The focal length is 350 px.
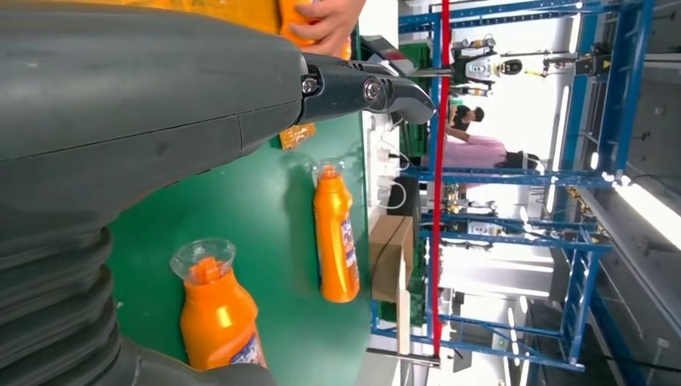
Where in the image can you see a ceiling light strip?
(650, 213)

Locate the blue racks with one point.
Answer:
[593,246]

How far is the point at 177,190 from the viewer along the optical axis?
35.0 centimetres
